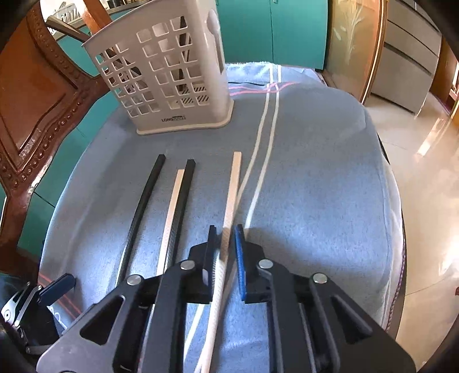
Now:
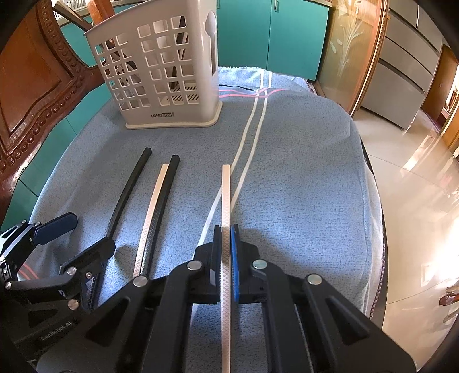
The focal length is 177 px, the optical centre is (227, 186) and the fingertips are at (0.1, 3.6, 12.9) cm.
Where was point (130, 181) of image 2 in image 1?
[147, 189]
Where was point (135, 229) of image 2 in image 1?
[155, 237]
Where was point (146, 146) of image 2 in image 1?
[159, 152]
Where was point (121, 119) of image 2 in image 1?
[131, 125]
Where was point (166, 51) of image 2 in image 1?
[170, 54]
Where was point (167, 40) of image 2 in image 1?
[169, 42]
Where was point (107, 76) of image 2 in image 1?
[112, 85]
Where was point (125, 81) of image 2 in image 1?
[131, 88]
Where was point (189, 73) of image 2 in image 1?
[196, 74]
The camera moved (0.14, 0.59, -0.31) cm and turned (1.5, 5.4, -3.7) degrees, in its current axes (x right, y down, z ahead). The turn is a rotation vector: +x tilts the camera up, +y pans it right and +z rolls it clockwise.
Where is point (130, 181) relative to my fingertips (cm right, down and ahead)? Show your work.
Match in image 1: (147, 189)
Lens distortion: too large to triangulate
Estimated depth ≈ 15.5 cm
Right of the camera ≈ -9.5 cm
Down from the camera ≈ -0.5 cm
Offset = (right, down, depth) − fingertips = (-9.5, -0.5, 15.5) − (0.1, 3.6, 12.9) = (-9.6, -4.1, 2.6) cm
Between the fingers? no
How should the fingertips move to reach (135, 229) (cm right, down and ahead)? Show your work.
Match in image 1: (155, 237)
Lens distortion: too large to triangulate
Estimated depth ≈ 13.1 cm
Right of the camera ≈ -7.7 cm
Down from the camera ≈ 3.6 cm
Offset = (right, down, depth) − fingertips = (-7.7, 3.6, 13.1) − (0.1, 3.6, 12.9) = (-7.8, 0.0, 0.2) cm
Between the fingers? no
